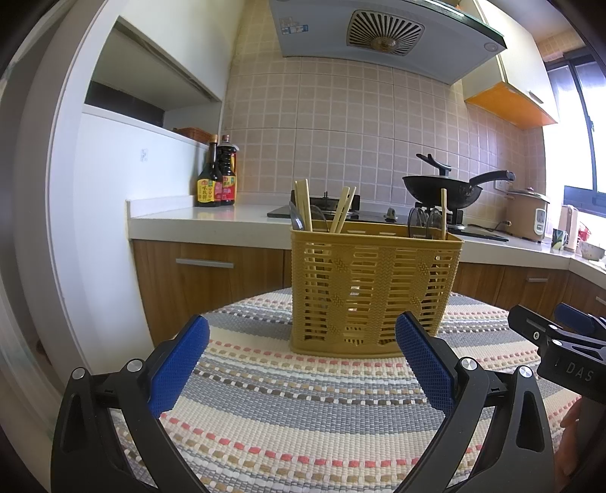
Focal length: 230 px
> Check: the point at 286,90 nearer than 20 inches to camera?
no
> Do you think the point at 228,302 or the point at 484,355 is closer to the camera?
Between the point at 228,302 and the point at 484,355, the one closer to the camera is the point at 484,355.
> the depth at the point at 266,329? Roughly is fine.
In camera coordinates, the point at 266,329 has a depth of 12 inches.
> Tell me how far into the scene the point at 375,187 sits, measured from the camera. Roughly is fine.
The point at 375,187 has a depth from the camera of 39 inches.
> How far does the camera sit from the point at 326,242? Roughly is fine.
From where the picture was taken, the point at 326,242 is about 9 inches away.
